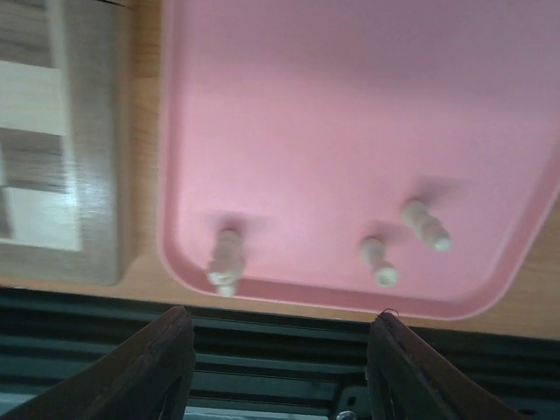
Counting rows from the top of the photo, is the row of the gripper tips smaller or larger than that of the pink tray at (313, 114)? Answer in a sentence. The row number is larger for the gripper tips.
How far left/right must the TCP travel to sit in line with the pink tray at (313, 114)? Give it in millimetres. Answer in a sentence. To line the gripper up with the pink tray, it needs to move 14 millimetres right.
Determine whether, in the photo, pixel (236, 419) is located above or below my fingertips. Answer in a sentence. Pixel (236, 419) appears below the fingertips in the photo.
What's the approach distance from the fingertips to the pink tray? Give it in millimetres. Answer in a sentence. The forward offset of the pink tray from the gripper's fingertips along the tool axis is 114 millimetres.
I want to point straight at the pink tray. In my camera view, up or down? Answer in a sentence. To point right at the pink tray, the image-frame shift for the gripper is up.
